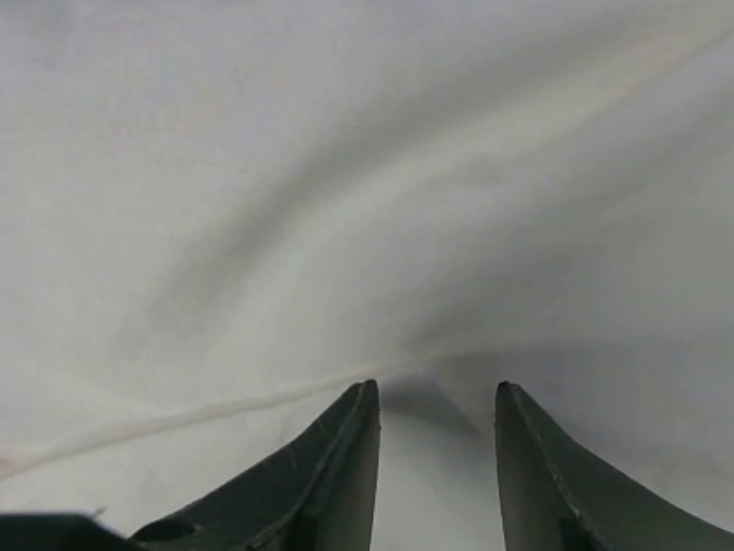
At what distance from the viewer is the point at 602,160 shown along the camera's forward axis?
140mm

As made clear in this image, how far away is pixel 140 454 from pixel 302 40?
0.12 meters

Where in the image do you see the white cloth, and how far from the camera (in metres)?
[392,180], 0.156 metres

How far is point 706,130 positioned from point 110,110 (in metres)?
0.13

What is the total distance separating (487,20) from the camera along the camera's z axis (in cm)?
14.0

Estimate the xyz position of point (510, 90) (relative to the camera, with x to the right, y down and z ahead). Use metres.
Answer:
(0.029, -0.037, 0.142)

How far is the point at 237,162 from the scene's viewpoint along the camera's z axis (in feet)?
0.55

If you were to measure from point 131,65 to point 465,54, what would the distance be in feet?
0.26

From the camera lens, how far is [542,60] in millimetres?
139

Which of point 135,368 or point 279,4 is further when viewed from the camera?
point 135,368

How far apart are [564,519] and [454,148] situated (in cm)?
9.2

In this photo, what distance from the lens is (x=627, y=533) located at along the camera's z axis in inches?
2.68

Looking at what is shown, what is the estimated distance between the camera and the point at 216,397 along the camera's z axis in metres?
0.19

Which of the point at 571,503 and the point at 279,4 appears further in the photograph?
the point at 279,4

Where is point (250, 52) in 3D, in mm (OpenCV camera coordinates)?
(-25, -48, 159)

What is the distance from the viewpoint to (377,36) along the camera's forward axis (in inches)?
5.84

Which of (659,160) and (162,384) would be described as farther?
(162,384)

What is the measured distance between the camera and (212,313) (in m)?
0.18
